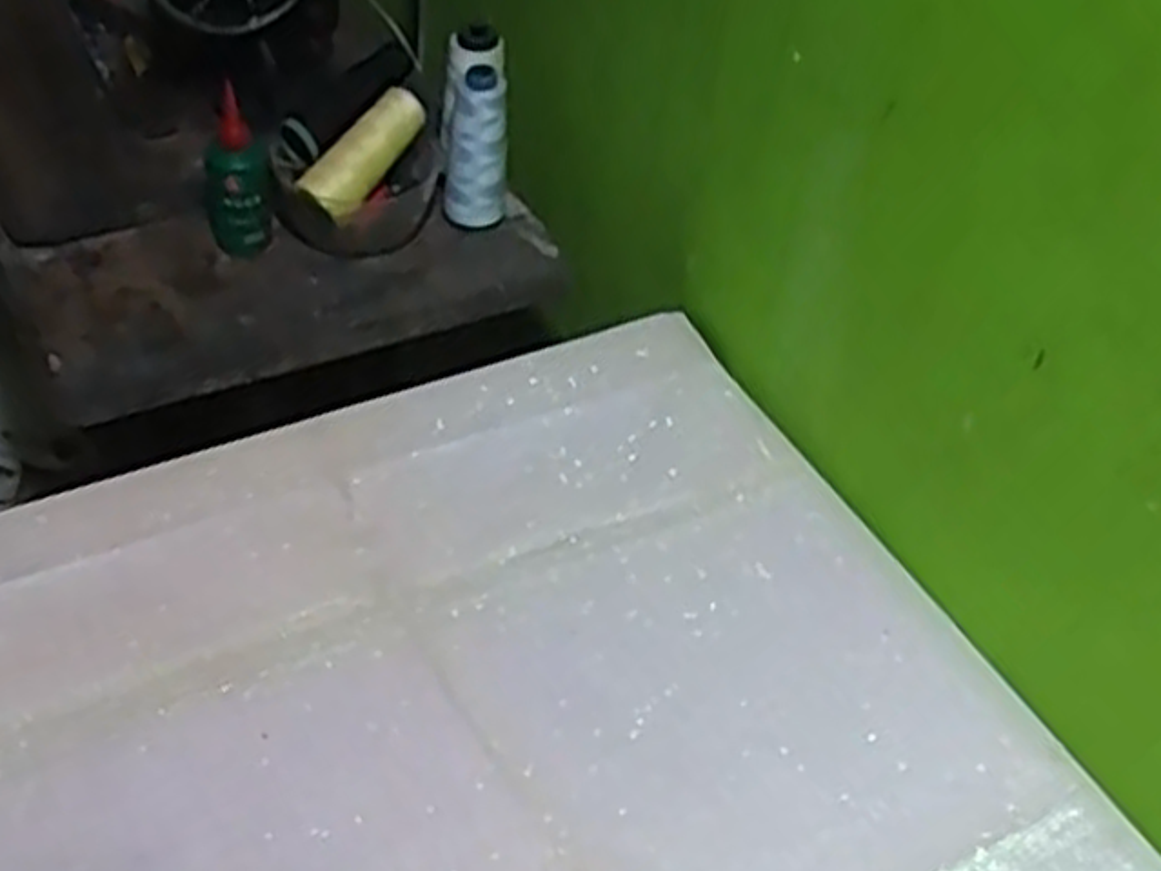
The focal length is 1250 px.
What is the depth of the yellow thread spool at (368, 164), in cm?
89.3
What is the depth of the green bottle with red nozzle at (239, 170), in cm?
87.5
